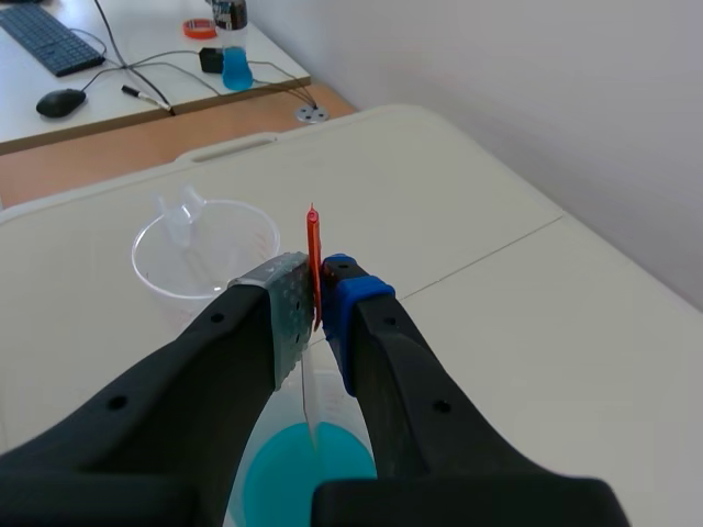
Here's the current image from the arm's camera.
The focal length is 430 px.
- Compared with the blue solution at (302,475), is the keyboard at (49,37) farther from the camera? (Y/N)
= Y
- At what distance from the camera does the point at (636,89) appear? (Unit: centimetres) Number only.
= 50.9
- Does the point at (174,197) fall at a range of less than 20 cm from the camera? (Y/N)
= N
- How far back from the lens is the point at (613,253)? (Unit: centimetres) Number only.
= 44.9
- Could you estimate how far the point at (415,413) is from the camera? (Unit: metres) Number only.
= 0.064
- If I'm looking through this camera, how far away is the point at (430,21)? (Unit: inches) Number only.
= 28.5
